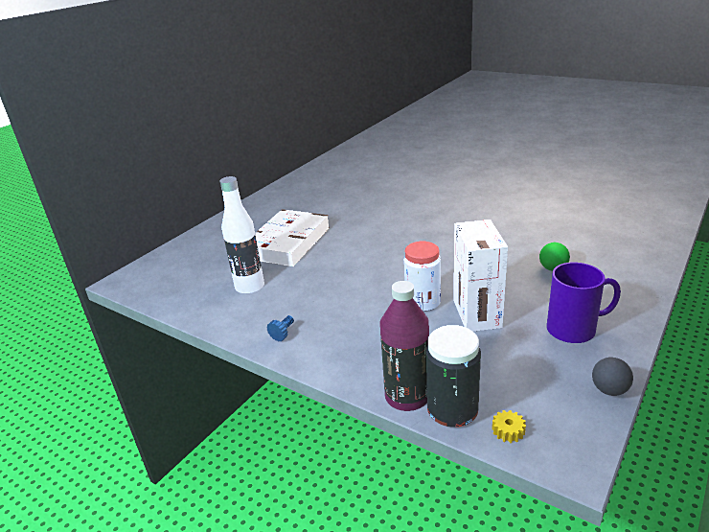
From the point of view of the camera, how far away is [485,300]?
0.97 metres

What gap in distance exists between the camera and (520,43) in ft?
7.79

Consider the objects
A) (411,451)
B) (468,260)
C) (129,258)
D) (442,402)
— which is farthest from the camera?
(411,451)

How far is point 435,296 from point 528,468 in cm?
36.6

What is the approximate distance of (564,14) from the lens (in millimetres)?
2229

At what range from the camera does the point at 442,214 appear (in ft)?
4.55

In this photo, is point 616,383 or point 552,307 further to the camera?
point 552,307

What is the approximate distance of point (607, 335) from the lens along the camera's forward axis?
964mm

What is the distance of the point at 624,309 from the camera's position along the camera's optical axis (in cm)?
102.0

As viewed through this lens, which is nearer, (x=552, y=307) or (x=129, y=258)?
(x=552, y=307)

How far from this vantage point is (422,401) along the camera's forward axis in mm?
853

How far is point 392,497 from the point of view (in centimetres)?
144.1

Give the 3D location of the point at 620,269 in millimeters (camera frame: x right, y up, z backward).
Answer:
(518, -8, -1125)

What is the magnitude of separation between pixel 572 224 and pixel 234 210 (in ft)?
2.43

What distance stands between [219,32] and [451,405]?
102.6 cm

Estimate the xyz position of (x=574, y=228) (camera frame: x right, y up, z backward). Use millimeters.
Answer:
(486, 82, -1277)

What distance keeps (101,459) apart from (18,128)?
0.98m

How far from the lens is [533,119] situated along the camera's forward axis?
6.309 feet

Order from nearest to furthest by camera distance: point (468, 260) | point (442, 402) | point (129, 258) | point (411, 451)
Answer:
point (442, 402), point (468, 260), point (129, 258), point (411, 451)

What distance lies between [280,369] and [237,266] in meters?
0.26

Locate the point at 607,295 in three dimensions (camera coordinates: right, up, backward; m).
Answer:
(0.463, -0.054, -1.057)

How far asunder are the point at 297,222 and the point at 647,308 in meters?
0.74

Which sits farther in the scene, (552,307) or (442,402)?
(552,307)
